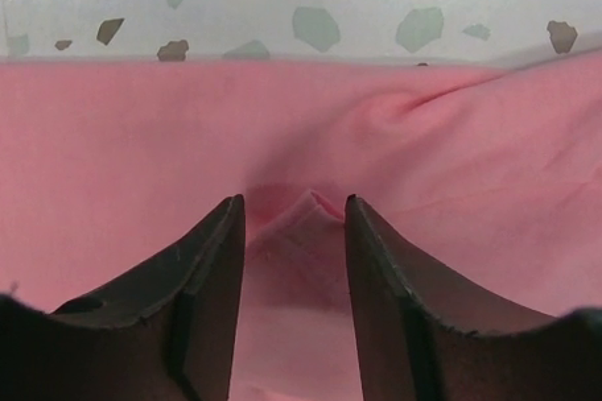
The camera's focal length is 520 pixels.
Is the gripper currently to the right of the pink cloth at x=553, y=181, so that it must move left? no
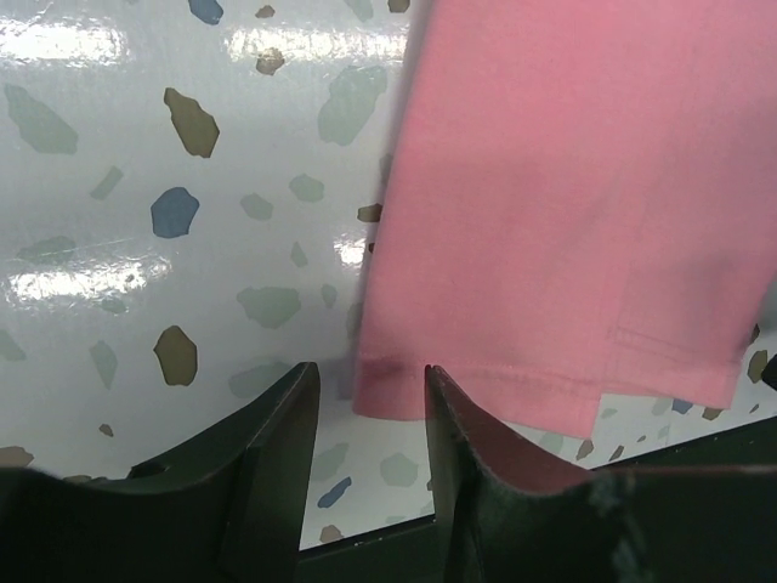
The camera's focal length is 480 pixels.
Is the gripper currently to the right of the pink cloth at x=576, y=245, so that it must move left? no
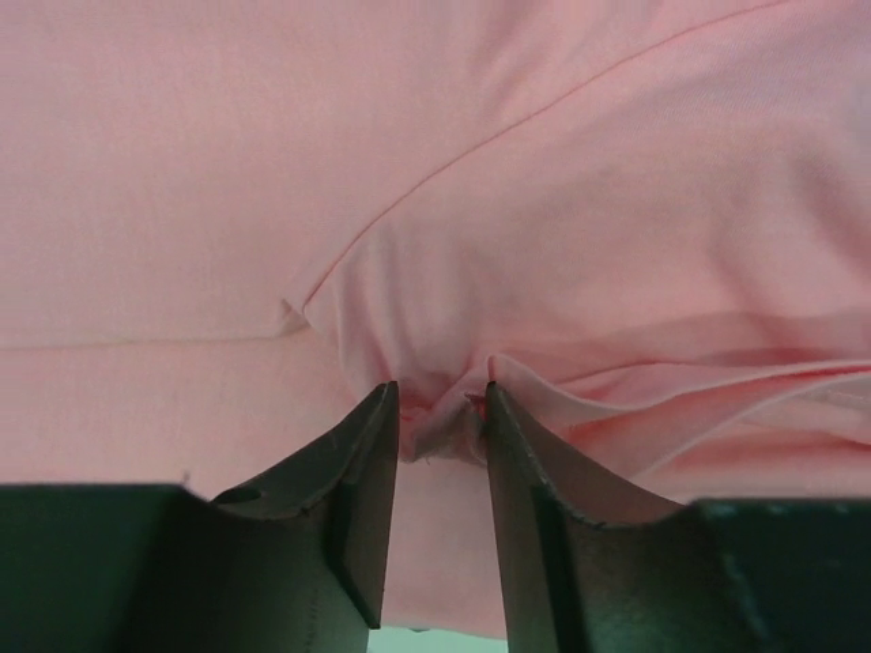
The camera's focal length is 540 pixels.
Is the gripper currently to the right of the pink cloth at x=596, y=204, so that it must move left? no
